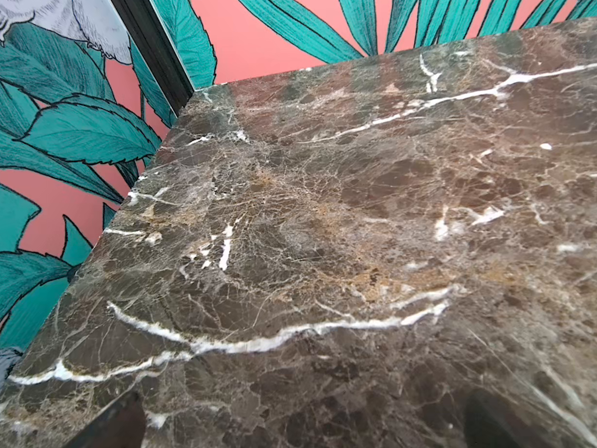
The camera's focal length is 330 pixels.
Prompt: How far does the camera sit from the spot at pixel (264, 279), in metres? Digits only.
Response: 0.217

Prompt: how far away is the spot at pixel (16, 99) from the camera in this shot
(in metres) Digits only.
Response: 0.284

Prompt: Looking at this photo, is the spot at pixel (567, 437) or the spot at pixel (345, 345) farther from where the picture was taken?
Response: spot at pixel (345, 345)

